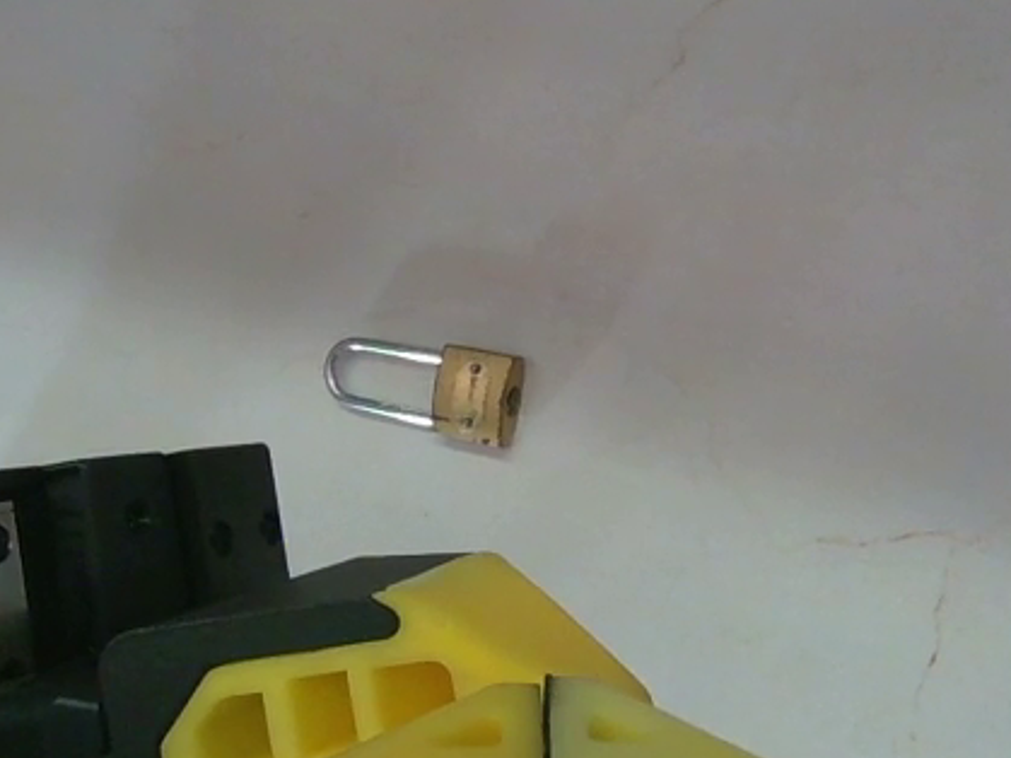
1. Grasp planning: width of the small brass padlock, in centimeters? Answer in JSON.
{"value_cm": 2.6}
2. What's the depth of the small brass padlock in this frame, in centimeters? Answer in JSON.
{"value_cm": 30.2}
